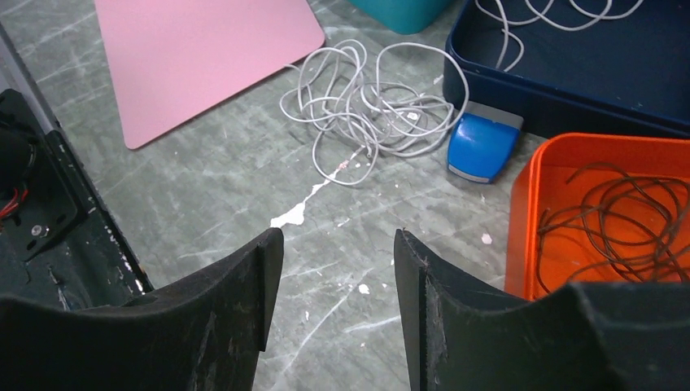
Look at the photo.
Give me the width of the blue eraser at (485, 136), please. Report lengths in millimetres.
42 millimetres
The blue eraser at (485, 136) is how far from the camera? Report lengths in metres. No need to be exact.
0.25 metres
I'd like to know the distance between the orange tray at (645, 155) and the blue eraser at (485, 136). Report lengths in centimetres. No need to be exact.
9 centimetres
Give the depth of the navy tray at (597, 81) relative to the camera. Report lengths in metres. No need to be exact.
0.26 metres
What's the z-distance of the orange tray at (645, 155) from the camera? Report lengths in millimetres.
209 millimetres
